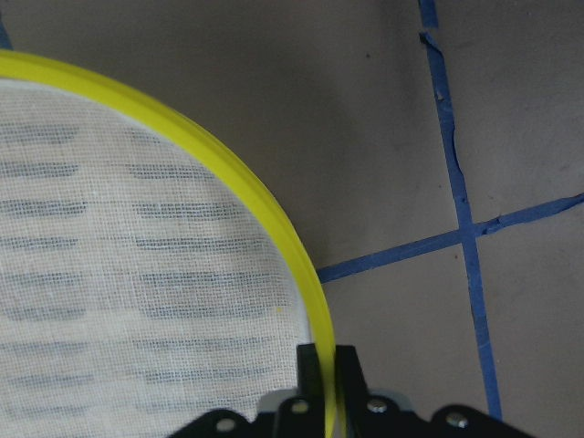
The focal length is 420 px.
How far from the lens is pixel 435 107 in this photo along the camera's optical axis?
269mm

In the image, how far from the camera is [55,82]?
0.117m

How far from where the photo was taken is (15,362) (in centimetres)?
16.6

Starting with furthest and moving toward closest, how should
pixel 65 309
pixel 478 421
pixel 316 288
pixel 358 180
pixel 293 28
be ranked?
pixel 358 180 → pixel 293 28 → pixel 65 309 → pixel 316 288 → pixel 478 421

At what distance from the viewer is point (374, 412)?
0.361 feet

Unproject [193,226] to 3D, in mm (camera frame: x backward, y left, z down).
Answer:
(-158, 37, 3)

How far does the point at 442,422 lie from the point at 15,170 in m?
0.155

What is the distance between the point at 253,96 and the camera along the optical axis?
0.252 metres

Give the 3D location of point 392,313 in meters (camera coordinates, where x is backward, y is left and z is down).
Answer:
(-0.289, -0.067, 0.064)

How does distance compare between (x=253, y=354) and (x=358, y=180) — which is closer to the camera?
(x=253, y=354)

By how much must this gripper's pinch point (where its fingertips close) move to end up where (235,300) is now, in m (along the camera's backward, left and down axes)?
(-0.005, 0.034, -0.026)

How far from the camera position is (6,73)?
0.380 feet

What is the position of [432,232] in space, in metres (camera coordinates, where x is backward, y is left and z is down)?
(-0.283, -0.092, 0.009)

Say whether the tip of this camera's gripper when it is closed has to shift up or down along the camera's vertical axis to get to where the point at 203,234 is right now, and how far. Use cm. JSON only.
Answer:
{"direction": "up", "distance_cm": 5.2}

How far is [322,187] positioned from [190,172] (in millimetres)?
128

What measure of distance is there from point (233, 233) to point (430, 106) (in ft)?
0.566

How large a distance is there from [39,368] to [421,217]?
22.5cm

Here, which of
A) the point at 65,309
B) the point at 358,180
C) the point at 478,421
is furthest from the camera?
the point at 358,180

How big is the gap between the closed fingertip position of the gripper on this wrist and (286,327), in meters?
0.022

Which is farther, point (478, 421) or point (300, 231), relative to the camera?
point (300, 231)

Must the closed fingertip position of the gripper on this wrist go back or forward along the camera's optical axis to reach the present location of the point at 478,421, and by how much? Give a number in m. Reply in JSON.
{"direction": "back", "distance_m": 0.056}

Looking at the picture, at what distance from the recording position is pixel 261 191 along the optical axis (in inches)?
5.10

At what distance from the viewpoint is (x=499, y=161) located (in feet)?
0.924

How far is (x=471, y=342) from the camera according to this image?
0.990 feet

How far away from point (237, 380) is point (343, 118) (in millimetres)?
165

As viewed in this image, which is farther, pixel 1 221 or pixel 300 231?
pixel 300 231

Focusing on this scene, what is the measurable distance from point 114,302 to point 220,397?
5.7 centimetres
